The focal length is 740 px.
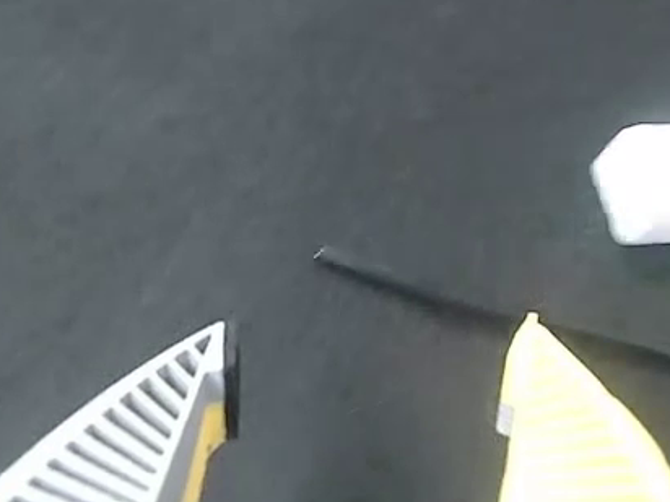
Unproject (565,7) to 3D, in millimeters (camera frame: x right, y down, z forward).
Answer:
(78, -83, 257)

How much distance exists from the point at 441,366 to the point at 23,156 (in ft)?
0.426

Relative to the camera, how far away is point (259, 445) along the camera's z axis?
0.183 metres

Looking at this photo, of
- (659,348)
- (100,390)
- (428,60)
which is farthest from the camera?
(428,60)

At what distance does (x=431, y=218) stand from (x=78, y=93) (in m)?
0.111

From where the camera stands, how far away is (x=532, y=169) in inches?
9.01

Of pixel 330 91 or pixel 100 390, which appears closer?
pixel 100 390

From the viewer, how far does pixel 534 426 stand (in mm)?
110

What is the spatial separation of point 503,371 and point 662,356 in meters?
0.045

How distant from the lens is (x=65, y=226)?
0.648 ft

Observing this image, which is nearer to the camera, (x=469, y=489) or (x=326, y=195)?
(x=469, y=489)

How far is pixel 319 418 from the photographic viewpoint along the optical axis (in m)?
0.189

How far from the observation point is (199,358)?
115 mm

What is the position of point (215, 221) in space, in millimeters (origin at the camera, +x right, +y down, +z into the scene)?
(-34, -8, 205)

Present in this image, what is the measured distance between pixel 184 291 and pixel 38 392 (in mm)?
44

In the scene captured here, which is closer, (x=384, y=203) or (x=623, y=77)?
(x=384, y=203)

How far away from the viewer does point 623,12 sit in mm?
261

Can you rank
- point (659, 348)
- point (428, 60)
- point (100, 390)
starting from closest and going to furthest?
point (100, 390) < point (659, 348) < point (428, 60)

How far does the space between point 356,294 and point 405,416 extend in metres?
0.034

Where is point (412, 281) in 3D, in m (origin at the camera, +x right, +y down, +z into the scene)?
(0.021, 0.009, 0.207)

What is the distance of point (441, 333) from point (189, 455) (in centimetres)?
11.2

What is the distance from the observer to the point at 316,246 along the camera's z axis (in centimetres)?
20.7

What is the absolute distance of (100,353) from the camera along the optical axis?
186mm
